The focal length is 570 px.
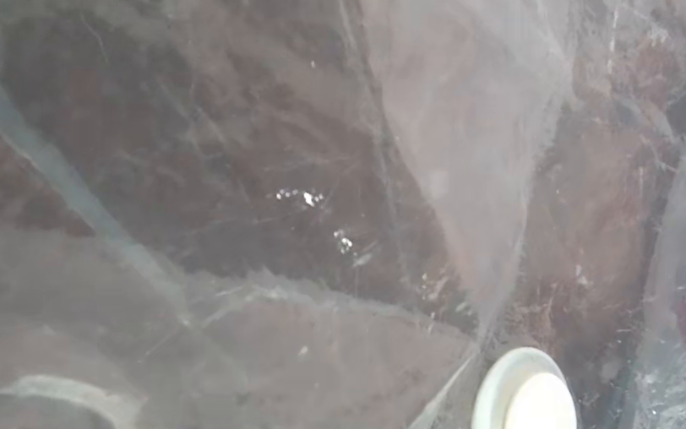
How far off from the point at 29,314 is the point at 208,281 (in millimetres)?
45

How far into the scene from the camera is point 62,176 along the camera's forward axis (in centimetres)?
13.4

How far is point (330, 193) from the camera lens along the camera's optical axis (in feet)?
0.596

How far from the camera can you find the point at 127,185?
0.470ft

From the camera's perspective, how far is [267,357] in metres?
0.171

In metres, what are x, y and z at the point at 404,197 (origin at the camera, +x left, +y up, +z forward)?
(-0.021, 0.005, 0.200)

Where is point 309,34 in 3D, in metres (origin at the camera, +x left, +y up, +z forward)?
(0.010, 0.048, 0.173)

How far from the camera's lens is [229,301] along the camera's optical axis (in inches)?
6.38

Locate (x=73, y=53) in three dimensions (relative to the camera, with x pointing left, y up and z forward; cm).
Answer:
(6.1, 3.3, 13.5)

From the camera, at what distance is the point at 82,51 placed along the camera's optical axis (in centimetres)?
13.6

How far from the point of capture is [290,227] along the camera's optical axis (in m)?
0.173

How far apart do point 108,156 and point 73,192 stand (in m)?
0.012

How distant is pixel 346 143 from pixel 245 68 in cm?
3.9

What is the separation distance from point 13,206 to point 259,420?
89mm

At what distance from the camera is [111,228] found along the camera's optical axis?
141 mm

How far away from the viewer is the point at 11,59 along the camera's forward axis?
127 millimetres

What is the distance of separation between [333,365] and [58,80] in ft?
0.364

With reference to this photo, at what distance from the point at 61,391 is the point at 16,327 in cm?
1.8
